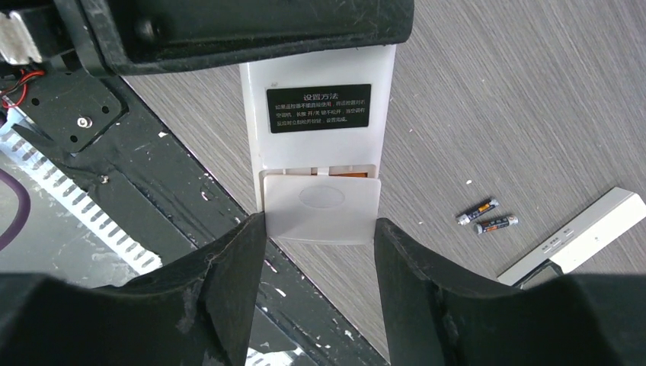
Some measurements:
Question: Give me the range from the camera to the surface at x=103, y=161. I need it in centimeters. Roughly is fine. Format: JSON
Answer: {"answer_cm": 30}

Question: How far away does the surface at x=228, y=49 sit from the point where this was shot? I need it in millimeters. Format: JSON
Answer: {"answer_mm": 84}

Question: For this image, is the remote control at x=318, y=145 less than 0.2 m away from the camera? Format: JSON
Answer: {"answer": true}

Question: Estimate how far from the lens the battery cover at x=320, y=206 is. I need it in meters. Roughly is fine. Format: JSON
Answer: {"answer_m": 0.14}

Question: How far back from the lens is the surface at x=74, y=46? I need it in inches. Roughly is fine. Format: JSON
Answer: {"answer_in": 3}

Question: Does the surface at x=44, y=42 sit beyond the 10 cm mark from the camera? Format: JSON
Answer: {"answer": false}

